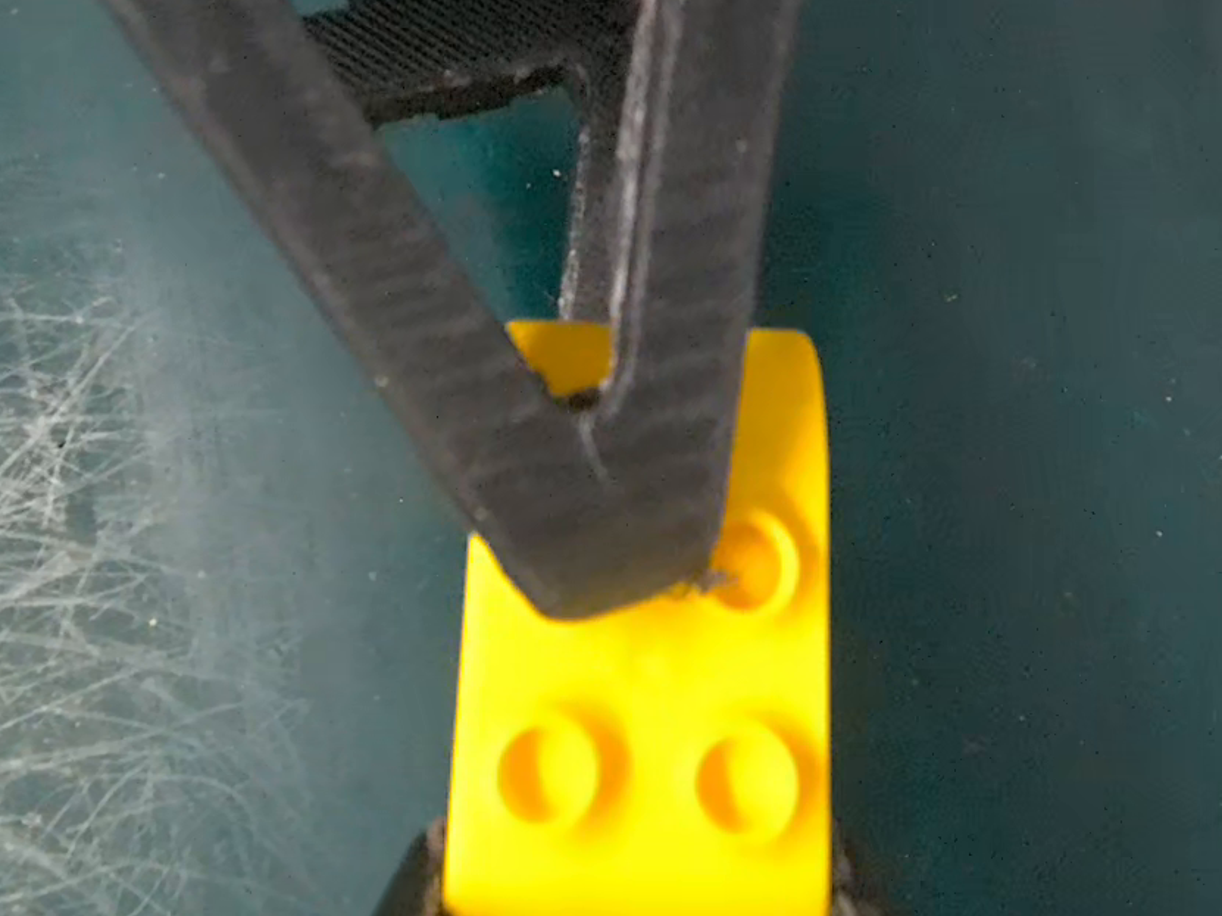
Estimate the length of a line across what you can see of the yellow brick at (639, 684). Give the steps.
Real size ~ 3.2 cm
Opposite edges: (460, 681), (826, 688)
Size in pixels = sqrt((826 - 460)**2 + (688 - 681)**2) = 366 px
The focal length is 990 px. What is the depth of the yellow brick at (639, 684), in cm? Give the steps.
Depth = focal length * real size / size in pixels = 990 * 3.2 / 366 = 8.7 cm
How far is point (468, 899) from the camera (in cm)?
8.4
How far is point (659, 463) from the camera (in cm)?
7.5
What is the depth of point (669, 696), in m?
0.087
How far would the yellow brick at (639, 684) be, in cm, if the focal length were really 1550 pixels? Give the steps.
Depth = focal length * real size / size in pixels = 1550 * 3.2 / 366 = 13.6 cm
